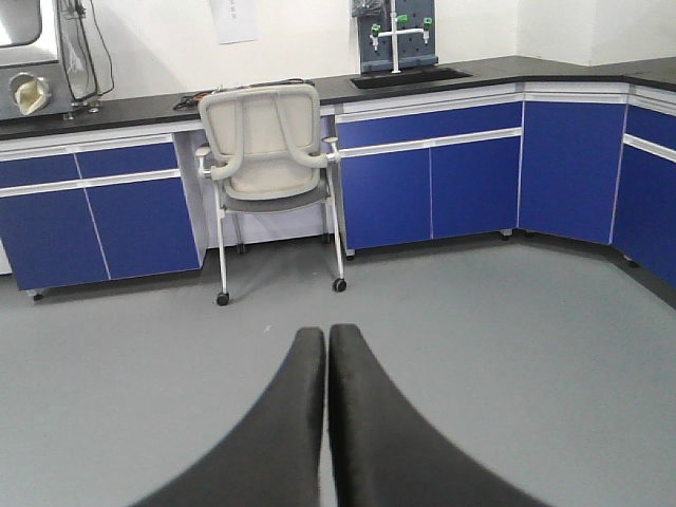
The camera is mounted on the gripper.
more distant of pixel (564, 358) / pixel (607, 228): pixel (607, 228)
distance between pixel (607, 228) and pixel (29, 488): 215 cm
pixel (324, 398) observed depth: 9 cm
